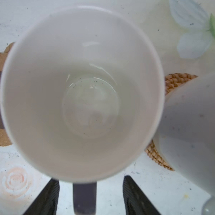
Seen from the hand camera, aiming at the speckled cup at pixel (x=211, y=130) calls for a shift up.
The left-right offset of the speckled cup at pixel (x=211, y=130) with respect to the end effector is six centimetres right.
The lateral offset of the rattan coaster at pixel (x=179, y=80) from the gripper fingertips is eleven centimetres right.
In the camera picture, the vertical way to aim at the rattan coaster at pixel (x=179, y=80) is up.
